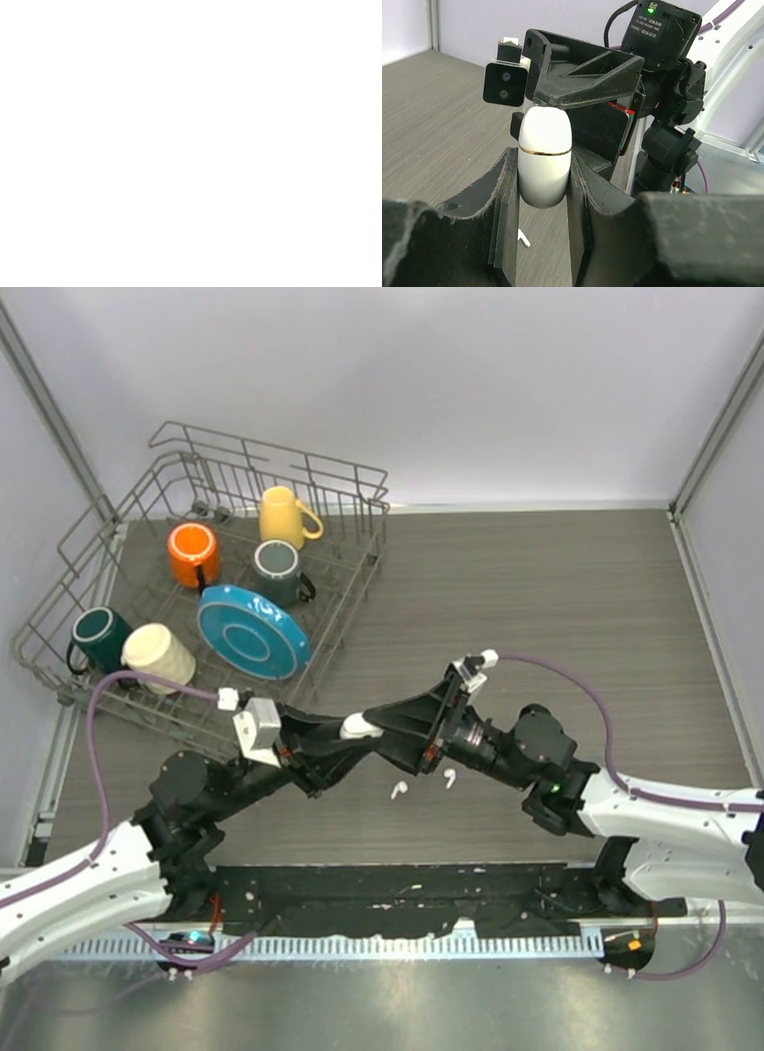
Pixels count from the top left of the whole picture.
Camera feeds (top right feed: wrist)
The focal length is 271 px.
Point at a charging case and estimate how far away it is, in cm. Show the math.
Pixel: (543, 132)
Edge pixels: (545, 106), (545, 208)
Size in the image = 208 - 106 = 102 px
Physical size: about 4.4 cm
Depth = focal length * physical size / size in the image = 271 * 4.4 / 102 = 11.7 cm
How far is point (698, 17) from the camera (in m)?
0.227
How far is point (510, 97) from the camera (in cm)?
26.8
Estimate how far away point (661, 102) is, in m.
0.293
